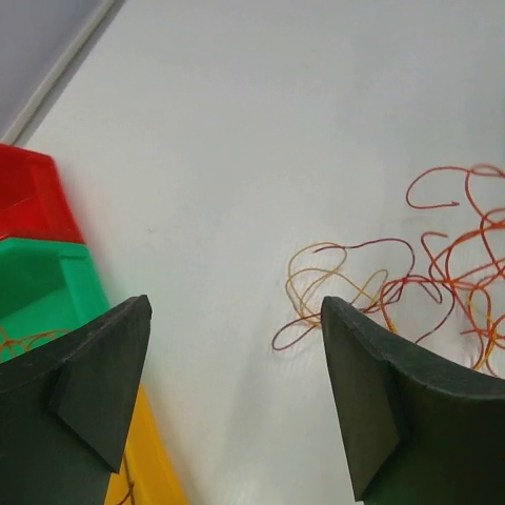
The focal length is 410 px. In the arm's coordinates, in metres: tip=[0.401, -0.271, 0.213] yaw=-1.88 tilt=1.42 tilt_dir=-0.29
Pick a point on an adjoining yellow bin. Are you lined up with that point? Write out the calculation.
Adjoining yellow bin: at (146, 481)
Spot straight below the gripper: (278, 403)
Gap right in the image ≈ -0.082 m
Gap up in the image ≈ -0.052 m
Image right, in the arm's axes = (cos(yaw), sin(yaw)) = (cos(-1.88), sin(-1.88)) = (-0.304, -0.953)
Image up, in the arm's axes = (-sin(yaw), cos(yaw)) = (0.953, -0.304)
Move = gap right × image right + gap up × image up = -0.082 × (-0.304, -0.953) + (-0.052) × (0.953, -0.304) = (-0.025, 0.094) m
Goal = tip + move = (0.401, -0.271) + (-0.025, 0.094) = (0.376, -0.177) m
Distance to move = √((-0.025)² + 0.094²) = 0.097 m
Lined up (within 0.02 m)? 0.097 ≥ 0.02, so no
